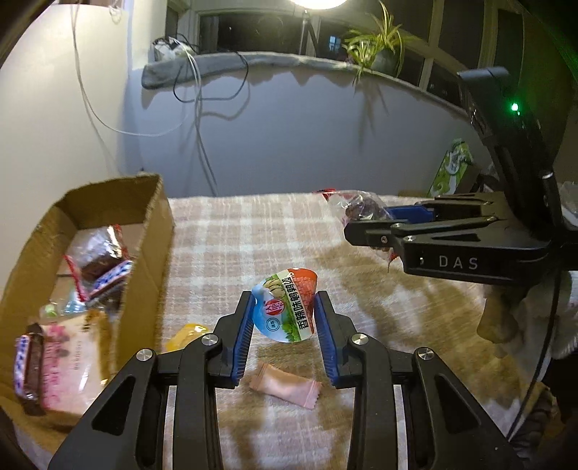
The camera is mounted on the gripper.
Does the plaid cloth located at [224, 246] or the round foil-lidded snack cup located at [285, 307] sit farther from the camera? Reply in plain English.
It would be the plaid cloth.
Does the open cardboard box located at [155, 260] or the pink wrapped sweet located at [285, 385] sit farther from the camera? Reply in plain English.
It would be the open cardboard box.
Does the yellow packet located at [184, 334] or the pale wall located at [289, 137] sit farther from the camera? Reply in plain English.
It would be the pale wall.
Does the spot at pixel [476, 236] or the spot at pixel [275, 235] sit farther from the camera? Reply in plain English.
It would be the spot at pixel [275, 235].
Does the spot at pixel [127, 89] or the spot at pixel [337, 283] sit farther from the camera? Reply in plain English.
It would be the spot at pixel [127, 89].
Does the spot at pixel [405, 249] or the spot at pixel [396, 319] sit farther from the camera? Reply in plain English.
It would be the spot at pixel [396, 319].
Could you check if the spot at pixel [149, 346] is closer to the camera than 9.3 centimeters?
No
